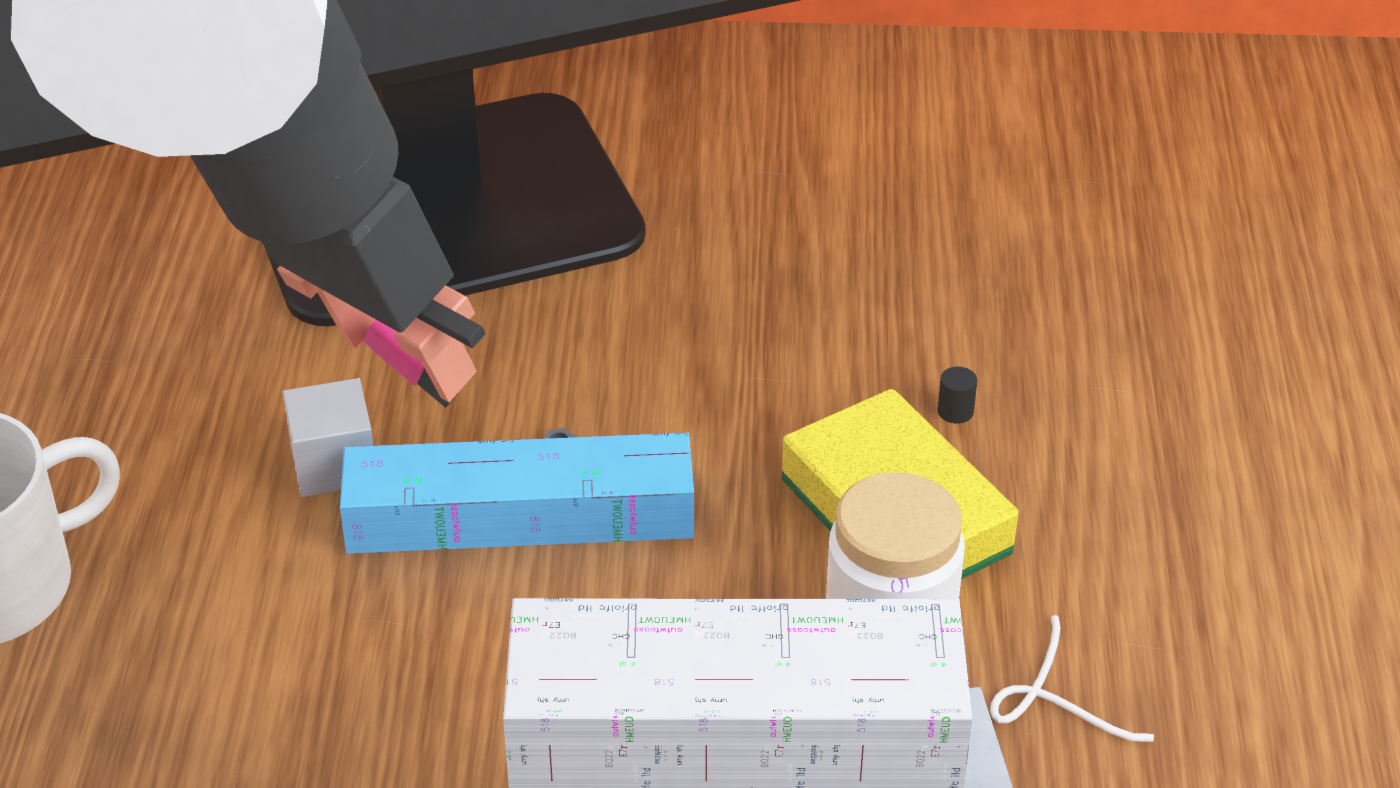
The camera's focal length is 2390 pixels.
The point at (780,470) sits 1.30 m from the camera.
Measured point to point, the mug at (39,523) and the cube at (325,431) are 0.16 m apart.
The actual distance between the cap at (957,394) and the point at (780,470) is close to 0.11 m.
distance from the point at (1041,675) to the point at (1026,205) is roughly 0.38 m
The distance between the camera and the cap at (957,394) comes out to 1.31 m.
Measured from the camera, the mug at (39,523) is 1.19 m away.
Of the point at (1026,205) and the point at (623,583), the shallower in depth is the point at (623,583).
